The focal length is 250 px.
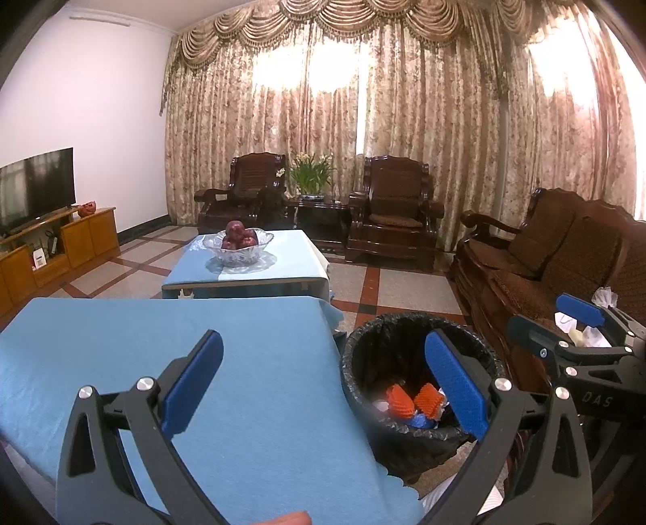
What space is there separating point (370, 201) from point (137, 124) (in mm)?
3540

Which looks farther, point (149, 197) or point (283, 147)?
point (149, 197)

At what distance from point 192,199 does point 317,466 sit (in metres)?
3.889

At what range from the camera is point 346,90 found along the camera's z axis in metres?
2.341

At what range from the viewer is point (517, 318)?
0.123 metres

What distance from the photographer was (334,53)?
85.06 inches

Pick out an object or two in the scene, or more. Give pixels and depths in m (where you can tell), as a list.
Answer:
- wooden sofa (565, 263)
- blue-clothed table (161, 343): 0.462 m
- black liner (420, 330): 0.552 m

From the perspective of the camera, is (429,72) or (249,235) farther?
(429,72)

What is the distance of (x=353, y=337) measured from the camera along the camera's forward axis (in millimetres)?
491

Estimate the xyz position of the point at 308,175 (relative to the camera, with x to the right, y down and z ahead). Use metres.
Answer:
(-0.156, -0.854, 2.261)

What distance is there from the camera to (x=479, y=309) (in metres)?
1.194

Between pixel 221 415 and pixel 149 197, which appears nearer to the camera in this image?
pixel 221 415

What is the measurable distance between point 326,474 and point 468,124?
3166mm

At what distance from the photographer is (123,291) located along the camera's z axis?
1.548 m

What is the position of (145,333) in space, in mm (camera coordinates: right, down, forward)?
(-444, 170, 482)

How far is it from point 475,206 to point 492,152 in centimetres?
72.1

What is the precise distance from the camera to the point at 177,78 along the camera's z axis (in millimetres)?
2599

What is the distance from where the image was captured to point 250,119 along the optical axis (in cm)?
269.8
